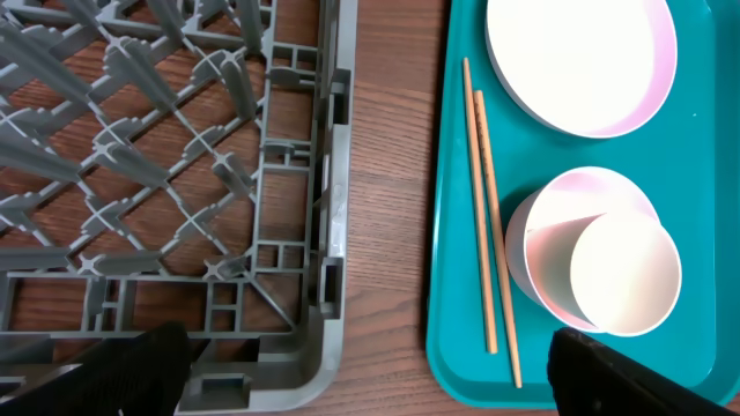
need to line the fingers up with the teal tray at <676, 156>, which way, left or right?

right

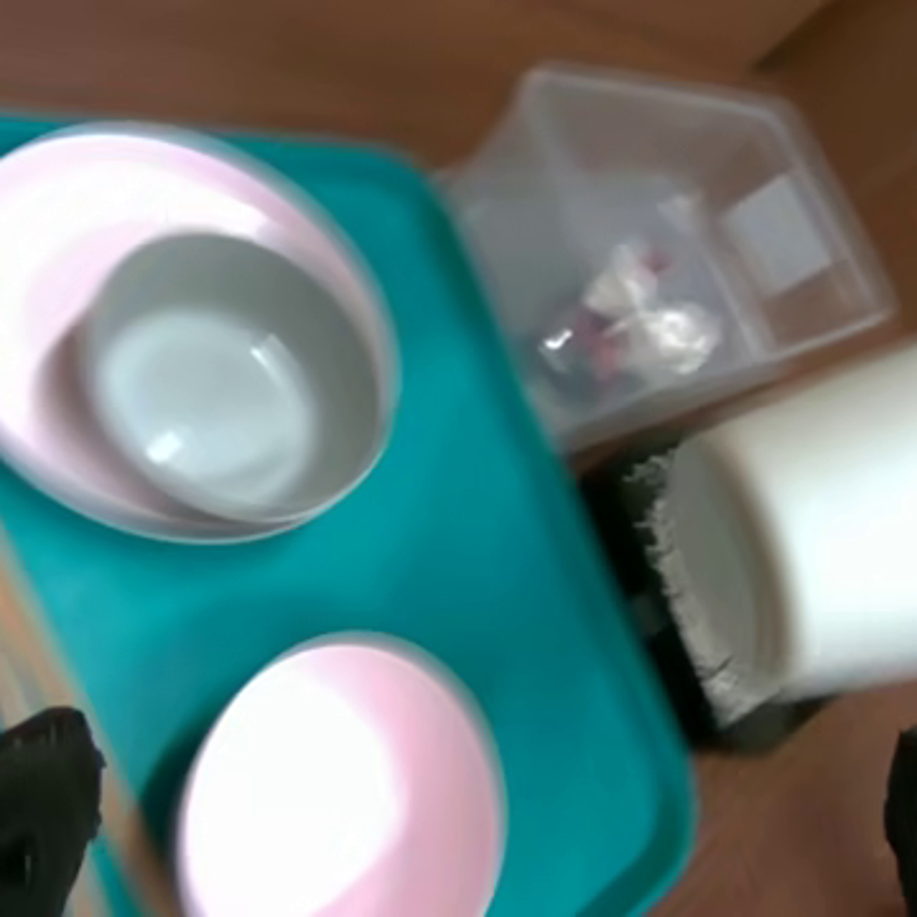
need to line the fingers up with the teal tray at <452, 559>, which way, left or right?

left

